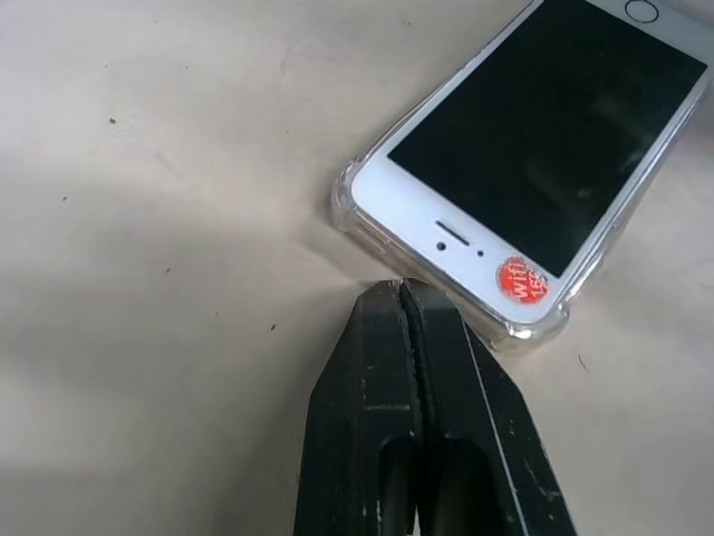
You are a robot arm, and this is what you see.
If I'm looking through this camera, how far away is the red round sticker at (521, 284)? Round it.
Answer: 4in
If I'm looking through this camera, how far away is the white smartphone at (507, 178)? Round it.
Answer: 4in
